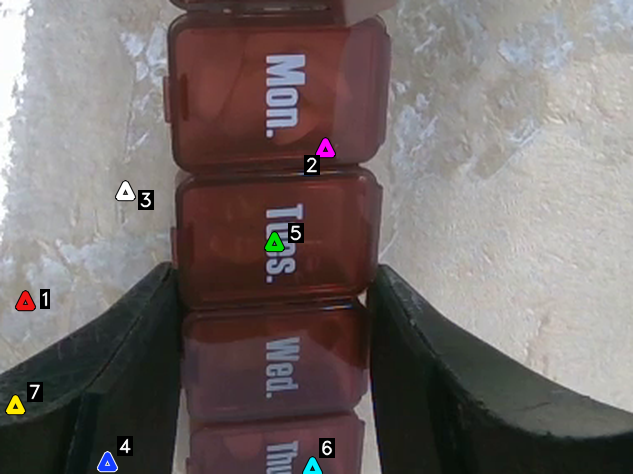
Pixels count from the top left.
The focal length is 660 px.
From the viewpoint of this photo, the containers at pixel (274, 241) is 13 cm away.
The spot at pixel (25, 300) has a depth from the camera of 17 cm.
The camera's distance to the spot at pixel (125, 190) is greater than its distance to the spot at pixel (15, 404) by 10 cm.
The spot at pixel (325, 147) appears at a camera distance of 12 cm.
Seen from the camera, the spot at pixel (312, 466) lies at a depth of 15 cm.
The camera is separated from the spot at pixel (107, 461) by 8 cm.
